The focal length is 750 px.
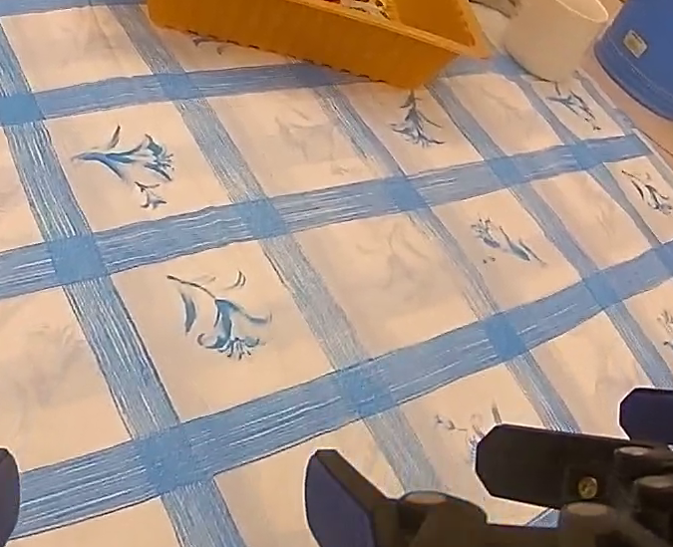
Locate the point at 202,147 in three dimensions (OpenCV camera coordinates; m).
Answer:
(-0.081, -0.077, 0.447)

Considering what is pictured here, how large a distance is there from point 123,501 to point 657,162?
0.601 meters

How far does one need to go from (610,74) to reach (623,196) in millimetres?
230

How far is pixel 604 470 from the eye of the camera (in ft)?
0.550

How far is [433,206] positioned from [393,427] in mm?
177

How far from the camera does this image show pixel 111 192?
39.9 cm

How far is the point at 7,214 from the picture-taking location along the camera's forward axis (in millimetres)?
362

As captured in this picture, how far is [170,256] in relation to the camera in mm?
387

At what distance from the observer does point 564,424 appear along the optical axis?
42.3cm

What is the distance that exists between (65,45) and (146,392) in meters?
0.268

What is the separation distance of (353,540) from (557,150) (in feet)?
1.812

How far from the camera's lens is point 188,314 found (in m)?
0.368

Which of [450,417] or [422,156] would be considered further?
[422,156]

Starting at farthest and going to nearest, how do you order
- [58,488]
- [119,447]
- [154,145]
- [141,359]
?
[154,145]
[141,359]
[119,447]
[58,488]

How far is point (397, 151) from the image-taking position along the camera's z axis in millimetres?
521

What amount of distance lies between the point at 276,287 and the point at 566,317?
0.206 meters

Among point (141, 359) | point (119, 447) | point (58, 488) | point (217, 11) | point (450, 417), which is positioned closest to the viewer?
point (58, 488)

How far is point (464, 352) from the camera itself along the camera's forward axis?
42.6cm

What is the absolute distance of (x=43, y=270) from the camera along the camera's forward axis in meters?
0.350

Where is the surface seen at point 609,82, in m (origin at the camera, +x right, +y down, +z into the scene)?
(0.308, -0.204, 0.761)

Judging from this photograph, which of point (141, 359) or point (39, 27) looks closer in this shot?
point (141, 359)

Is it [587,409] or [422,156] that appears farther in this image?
[422,156]

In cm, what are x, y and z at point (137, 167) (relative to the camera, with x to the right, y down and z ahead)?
(-11.4, -6.2, 41.8)
